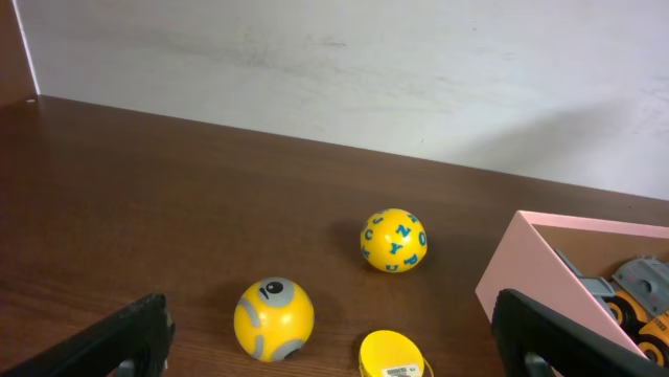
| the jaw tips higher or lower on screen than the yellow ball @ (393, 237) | lower |
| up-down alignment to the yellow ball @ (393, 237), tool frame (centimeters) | down by 10.8 |
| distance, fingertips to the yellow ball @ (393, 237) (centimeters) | 23.0 |
